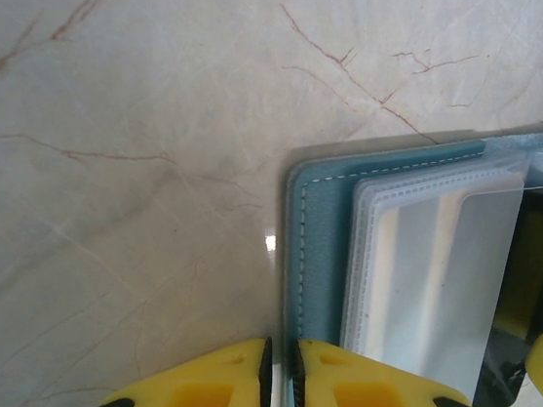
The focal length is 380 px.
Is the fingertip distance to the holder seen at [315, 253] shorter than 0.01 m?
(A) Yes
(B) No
(B) No
